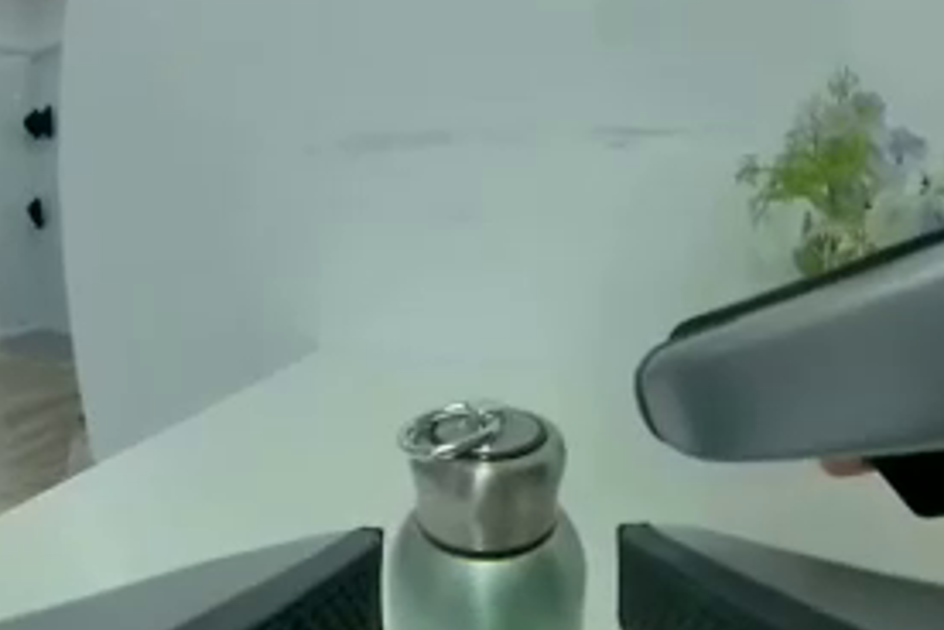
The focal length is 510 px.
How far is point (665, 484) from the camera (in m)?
0.40
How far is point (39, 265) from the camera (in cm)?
376.8
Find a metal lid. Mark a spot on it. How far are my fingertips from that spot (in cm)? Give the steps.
Where the fingertips would meet: pixel (525, 519), depth ≈ 11.0 cm
Metal lid: pixel (477, 467), depth ≈ 14.4 cm
Ahead = object depth - fingertip depth = 14.4 - 11.0 = 3.4 cm
Right of the fingertips ≈ -1.2 cm
Down from the fingertips ≈ 0.0 cm
Total distance = √(ahead² + right² + down²) = √(3.4² + (-1.2)² + 0.0²) = 3.6 cm
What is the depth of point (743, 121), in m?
0.54
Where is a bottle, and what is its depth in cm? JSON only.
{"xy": [487, 618], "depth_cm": 14.7}
